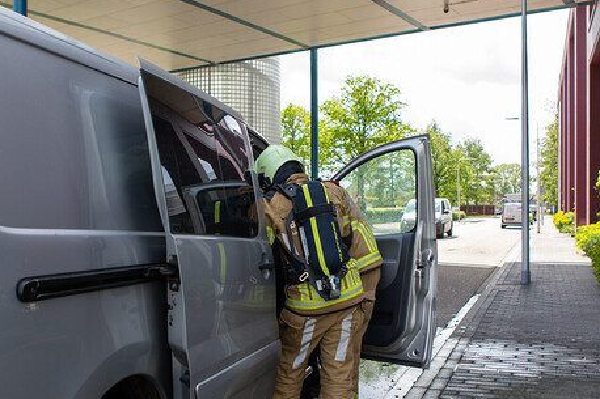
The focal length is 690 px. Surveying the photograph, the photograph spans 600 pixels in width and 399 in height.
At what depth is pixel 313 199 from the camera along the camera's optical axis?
3952 millimetres

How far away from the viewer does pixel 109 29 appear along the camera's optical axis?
16165 mm

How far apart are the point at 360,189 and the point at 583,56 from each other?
24.2m

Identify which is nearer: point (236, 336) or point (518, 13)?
point (236, 336)

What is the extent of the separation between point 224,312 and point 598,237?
13008 mm

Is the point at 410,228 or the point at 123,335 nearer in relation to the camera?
the point at 123,335

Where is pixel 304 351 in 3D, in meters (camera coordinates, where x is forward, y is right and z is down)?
(4.01, 0.03, 0.89)

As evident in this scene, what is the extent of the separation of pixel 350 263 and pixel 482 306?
21.0 ft

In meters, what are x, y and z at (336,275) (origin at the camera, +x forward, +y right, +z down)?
(3.88, 0.20, 0.43)

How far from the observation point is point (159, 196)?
104 inches

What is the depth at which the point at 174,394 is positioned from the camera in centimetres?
278

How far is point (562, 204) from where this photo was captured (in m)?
41.3

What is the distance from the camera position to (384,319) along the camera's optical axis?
513 centimetres

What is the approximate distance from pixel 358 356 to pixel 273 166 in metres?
1.28

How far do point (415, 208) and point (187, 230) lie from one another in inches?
98.0

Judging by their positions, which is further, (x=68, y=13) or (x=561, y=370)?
(x=68, y=13)

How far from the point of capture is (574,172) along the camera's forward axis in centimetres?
3102

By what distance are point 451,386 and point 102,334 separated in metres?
3.94

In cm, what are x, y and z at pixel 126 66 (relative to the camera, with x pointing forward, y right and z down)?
(288, -73, -56)

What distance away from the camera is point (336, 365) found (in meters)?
4.04

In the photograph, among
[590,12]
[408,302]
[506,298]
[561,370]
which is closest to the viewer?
[408,302]

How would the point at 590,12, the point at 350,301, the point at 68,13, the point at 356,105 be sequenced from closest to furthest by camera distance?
1. the point at 350,301
2. the point at 68,13
3. the point at 590,12
4. the point at 356,105

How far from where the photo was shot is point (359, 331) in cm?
419
